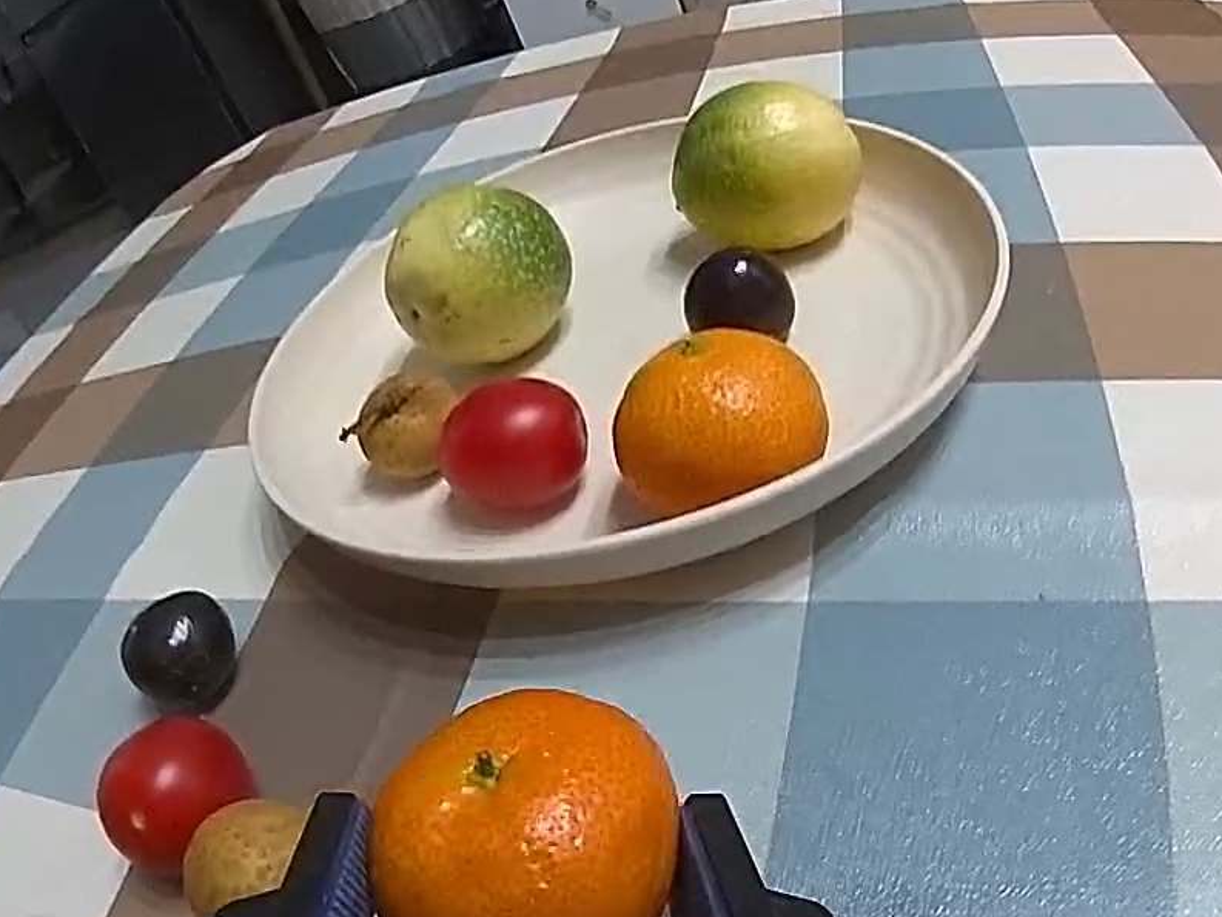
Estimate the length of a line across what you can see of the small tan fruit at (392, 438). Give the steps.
True span ≈ 2.5 cm
Endpoints: (382, 473), (412, 374)
Span in the image = √((412 - 382)² + (473 - 374)²) = 103 px
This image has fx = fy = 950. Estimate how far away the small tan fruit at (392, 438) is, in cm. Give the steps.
Depth = focal length · true span / span in the image = 950 · 2.5 / 103 = 23.1 cm
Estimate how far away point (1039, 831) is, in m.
0.13
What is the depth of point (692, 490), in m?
0.17
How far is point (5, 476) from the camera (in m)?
0.36
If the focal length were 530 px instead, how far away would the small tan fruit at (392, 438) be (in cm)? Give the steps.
Depth = focal length · true span / span in the image = 530 · 2.5 / 103 = 12.9 cm
